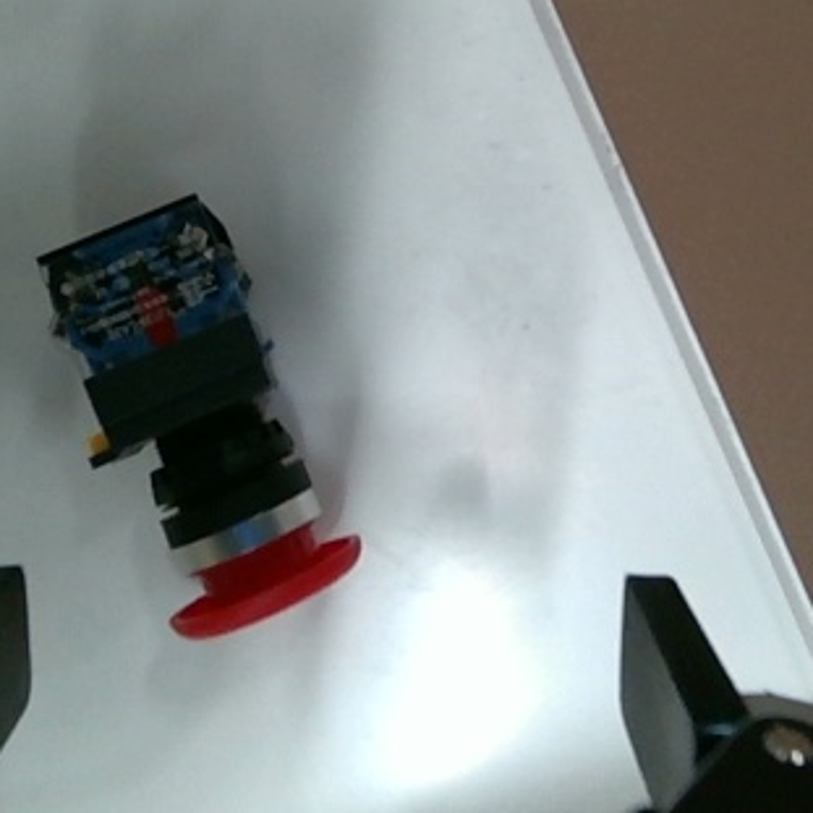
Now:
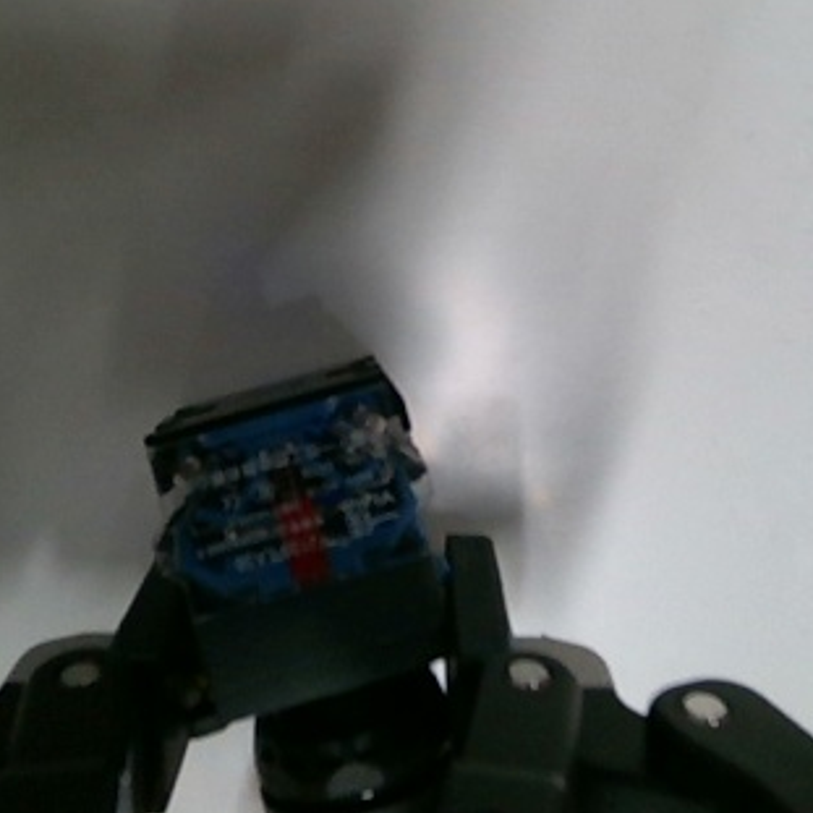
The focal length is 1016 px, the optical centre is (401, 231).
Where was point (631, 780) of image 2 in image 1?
on the gripper
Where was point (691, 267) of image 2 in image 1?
[381, 127]
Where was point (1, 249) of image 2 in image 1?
out of view
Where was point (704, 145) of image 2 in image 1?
[379, 38]
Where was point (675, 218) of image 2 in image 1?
[364, 93]
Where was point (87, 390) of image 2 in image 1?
out of view
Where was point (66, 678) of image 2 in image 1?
on the gripper
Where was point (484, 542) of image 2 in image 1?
on the gripper
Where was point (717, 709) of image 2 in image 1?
on the gripper
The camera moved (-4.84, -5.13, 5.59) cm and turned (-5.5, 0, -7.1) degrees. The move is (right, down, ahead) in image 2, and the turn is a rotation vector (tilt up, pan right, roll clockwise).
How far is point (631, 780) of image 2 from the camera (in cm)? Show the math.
In image 1: it moves with the camera, so can't triangulate
Estimated depth ≈ 10.6 cm
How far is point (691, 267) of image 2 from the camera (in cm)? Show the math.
In image 1: (381, 127)
Lens distortion: small
With the camera's turn undone = (381, 127) rotated by (5.5, 0, 7.1) degrees = (400, 26)
Disparity in x = 400 - 691 = -291 px
Pixels from centre = 400 - 401 = -1 px
Depth = (focal length * move right - pixels from centre * move ahead) / disparity = (1016 * (-4.84) - (-1) * 5.59) / (-291) = (-4917.44 - (-5.59)) / (-291) = -4911.85 / (-291) = 16.9 cm
